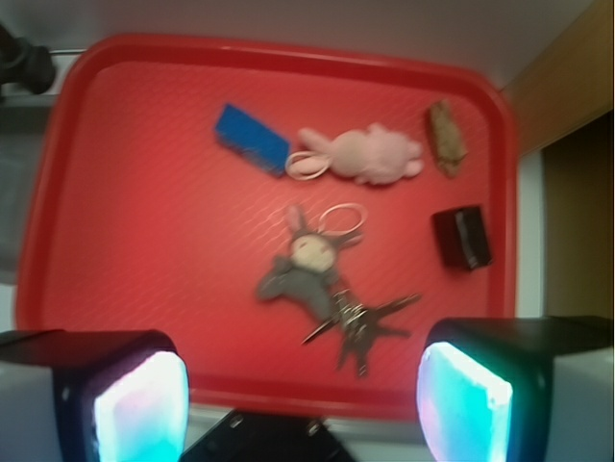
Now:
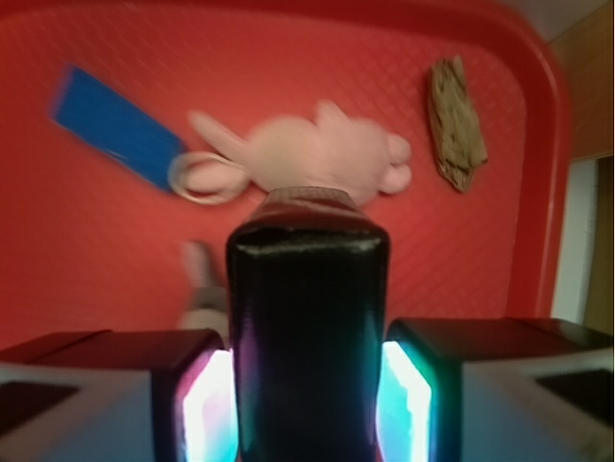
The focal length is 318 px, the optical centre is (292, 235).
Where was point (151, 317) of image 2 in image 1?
[266, 250]
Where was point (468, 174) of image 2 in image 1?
[455, 165]
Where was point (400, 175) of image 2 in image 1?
[414, 166]
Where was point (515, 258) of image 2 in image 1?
[489, 217]
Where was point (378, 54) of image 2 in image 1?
[398, 100]
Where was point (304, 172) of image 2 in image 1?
[364, 159]
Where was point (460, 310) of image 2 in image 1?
hidden
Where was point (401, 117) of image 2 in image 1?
[413, 135]
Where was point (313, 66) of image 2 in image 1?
[362, 107]
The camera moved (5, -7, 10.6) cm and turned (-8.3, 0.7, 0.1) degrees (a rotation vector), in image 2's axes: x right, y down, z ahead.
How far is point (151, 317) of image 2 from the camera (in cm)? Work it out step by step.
Match in image 1: (266, 250)
Lens distortion: small
Without the rotation = (266, 250) rotated by (8.3, -0.7, -0.1) degrees = (262, 204)
Disparity in y = 204 - 317 = -113 px
Pixels from centre = 204 - 235 = -31 px
Depth = (focal length * move down - pixels from centre * move ahead) / disparity = (318 * (-7) - (-31) * 10.6) / (-113) = (-2226 - (-328.6)) / (-113) = -1897.4 / (-113) = 16.8 cm
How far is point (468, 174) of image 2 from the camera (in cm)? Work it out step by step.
Match in image 1: (455, 165)
Lens distortion: small
Without the rotation = (455, 165) rotated by (8.3, -0.7, -0.1) degrees = (457, 115)
Disparity in y = 115 - 174 = -59 px
Pixels from centre = 115 - 235 = -120 px
Depth = (focal length * move down - pixels from centre * move ahead) / disparity = (318 * (-7) - (-120) * 10.6) / (-59) = (-2226 - (-1272)) / (-59) = -954 / (-59) = 16.2 cm
